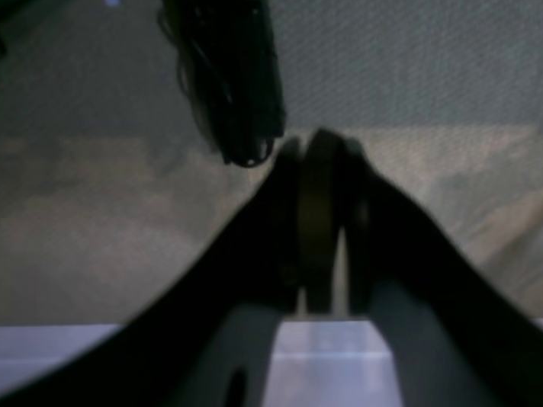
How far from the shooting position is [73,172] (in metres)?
0.331

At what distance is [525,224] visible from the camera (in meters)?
0.339

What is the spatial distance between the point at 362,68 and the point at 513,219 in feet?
0.646

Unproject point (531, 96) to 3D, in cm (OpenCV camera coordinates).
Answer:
(17.8, -7.3, 26.2)

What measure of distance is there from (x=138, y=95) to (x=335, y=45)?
12.9cm

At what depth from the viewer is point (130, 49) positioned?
0.856 ft

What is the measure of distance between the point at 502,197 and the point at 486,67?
0.121 metres

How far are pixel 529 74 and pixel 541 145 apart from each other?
63mm

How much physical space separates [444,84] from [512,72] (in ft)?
0.146

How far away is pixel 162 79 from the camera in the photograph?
0.890 feet

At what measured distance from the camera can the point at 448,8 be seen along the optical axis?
0.230 metres

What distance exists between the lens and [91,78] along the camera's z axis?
278 mm

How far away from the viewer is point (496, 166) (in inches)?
11.88

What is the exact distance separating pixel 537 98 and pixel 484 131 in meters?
0.040

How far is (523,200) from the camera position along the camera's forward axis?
0.322 m

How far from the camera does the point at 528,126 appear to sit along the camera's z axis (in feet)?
0.909

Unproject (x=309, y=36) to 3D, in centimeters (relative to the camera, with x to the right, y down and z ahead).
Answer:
(2.4, -10.0, 25.0)

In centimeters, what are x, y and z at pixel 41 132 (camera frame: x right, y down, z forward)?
(-15.2, -4.8, 30.9)
